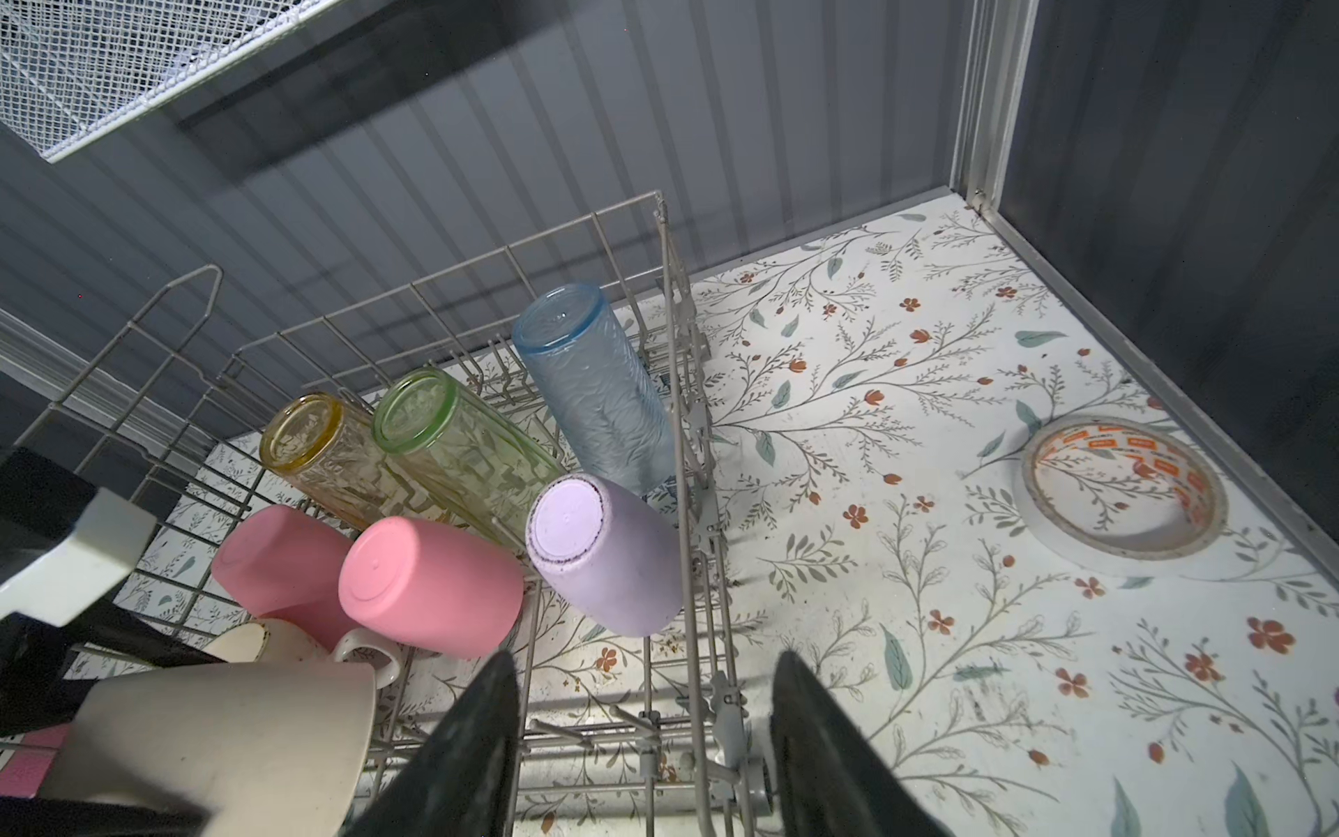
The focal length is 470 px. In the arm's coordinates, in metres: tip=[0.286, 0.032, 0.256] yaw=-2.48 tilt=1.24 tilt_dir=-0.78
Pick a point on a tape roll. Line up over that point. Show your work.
Tape roll: pixel (1123, 499)
Going straight down, the gripper lands at: (785, 799)
Gap right in the picture ≈ 0.236 m
Gap up in the picture ≈ 0.131 m
Picture right, in the arm's axes = (cos(yaw), sin(yaw)) = (cos(-2.48), sin(-2.48)) = (-0.789, -0.614)
Picture up, in the arm's axes = (-sin(yaw), cos(yaw)) = (0.614, -0.789)
Move = gap right · picture right + gap up · picture up = 0.236 · (-0.789, -0.614) + 0.131 · (0.614, -0.789) = (-0.106, -0.248) m
Goal = tip + move = (0.286, 0.032) + (-0.106, -0.248) = (0.180, -0.216) m
Length of the move = √((-0.106)² + (-0.248)²) = 0.270 m
Already lined up (within 0.02 m)? 0.270 ≥ 0.02, so no
